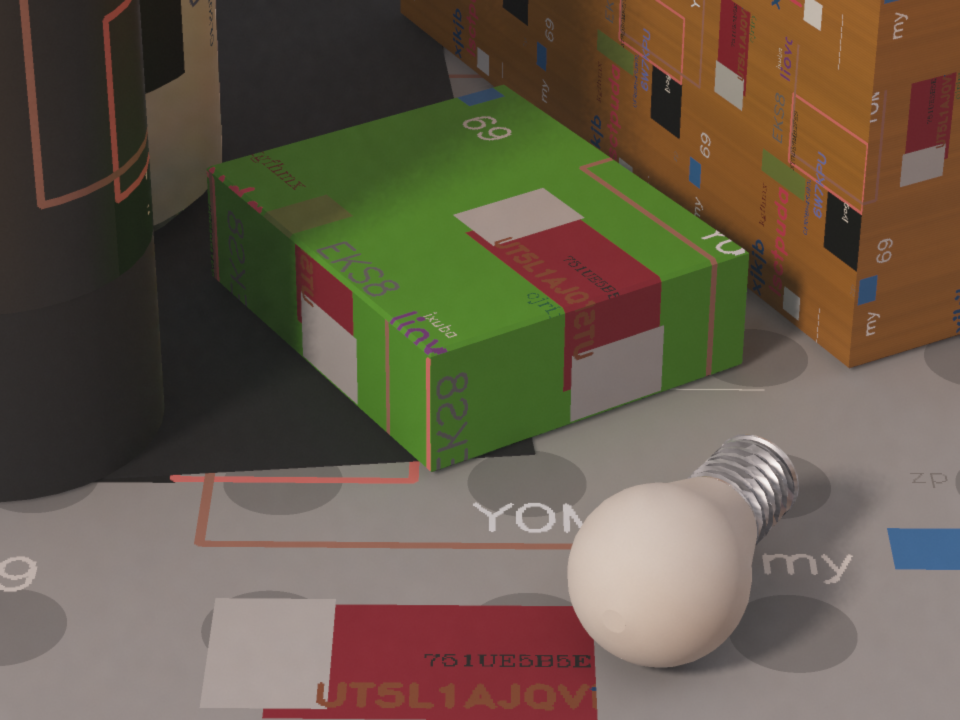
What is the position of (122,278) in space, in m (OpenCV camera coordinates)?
(-0.065, -0.015, 0.511)

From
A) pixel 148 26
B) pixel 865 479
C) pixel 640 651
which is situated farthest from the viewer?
pixel 148 26

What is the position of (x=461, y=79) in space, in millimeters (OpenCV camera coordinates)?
(-4, -67, 672)

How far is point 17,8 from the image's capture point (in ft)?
1.541

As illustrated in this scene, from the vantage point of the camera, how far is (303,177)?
1.873 feet

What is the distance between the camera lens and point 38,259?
0.495m

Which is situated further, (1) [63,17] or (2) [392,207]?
(2) [392,207]

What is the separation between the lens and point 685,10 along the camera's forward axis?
57.9 cm

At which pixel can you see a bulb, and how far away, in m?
(679, 555), 0.460 m

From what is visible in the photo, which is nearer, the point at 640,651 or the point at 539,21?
the point at 640,651

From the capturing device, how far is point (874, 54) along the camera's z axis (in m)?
0.523

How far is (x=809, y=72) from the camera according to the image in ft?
1.786

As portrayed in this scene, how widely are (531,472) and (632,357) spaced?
32 millimetres

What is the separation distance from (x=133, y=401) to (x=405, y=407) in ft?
0.167

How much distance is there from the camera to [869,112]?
53.0 cm

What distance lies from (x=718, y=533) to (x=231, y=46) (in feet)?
0.868

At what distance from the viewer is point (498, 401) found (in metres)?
0.528

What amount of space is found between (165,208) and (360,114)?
0.243 ft
